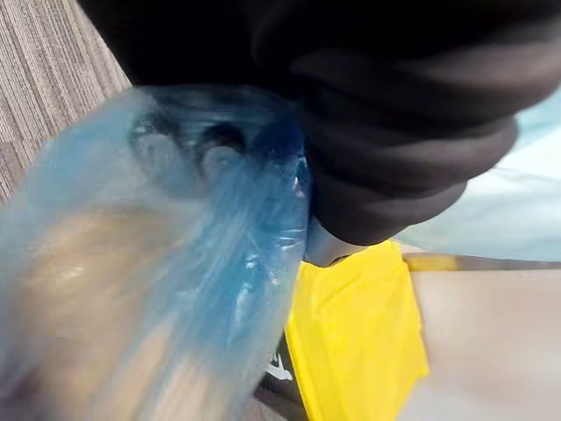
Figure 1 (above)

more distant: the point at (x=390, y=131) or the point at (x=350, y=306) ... The point at (x=350, y=306).
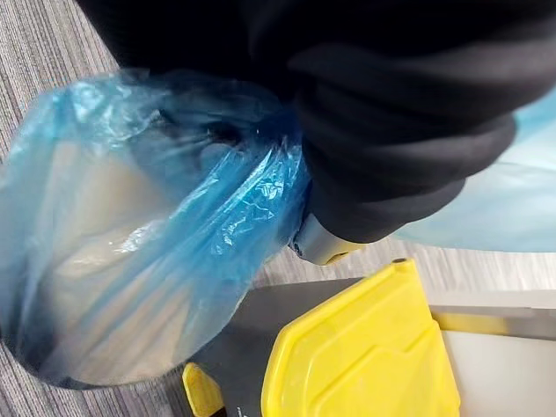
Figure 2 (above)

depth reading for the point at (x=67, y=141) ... 0.111m.
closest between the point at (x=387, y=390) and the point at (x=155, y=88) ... The point at (x=155, y=88).
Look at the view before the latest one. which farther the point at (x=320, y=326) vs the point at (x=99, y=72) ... The point at (x=99, y=72).
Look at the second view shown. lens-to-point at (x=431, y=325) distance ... 0.391m.
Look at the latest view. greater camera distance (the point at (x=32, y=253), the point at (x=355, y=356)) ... The point at (x=355, y=356).
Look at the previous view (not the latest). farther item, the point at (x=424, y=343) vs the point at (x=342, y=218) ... The point at (x=424, y=343).
